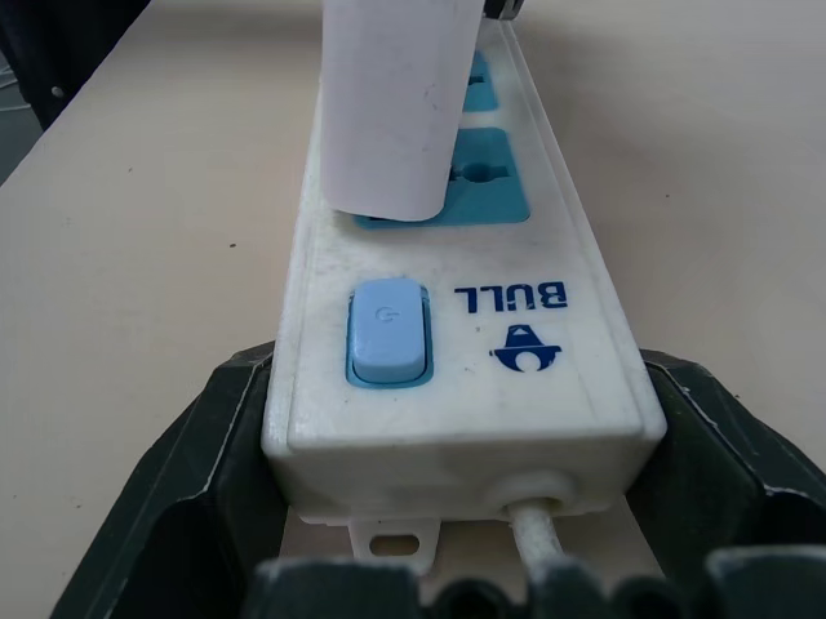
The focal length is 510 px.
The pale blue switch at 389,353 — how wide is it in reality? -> 1.1 cm.
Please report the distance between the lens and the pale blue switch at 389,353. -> 7.2 cm.
